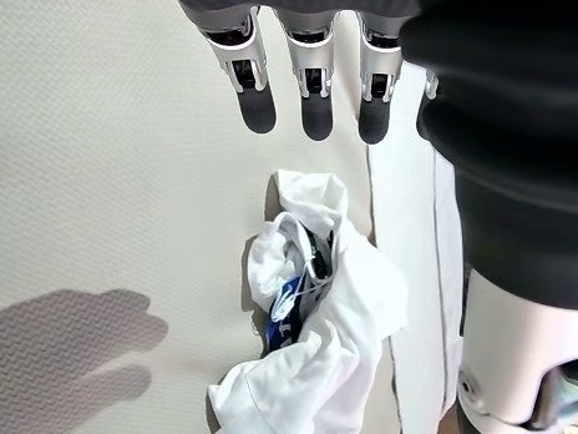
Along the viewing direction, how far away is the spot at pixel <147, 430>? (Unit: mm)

259 mm

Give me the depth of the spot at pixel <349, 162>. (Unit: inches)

18.2 in

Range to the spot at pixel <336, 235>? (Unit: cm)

33.6 cm

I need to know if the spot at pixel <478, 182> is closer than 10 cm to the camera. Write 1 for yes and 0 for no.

1

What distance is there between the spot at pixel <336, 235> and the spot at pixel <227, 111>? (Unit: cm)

13.4 cm

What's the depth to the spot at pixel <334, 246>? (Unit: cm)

33.2 cm

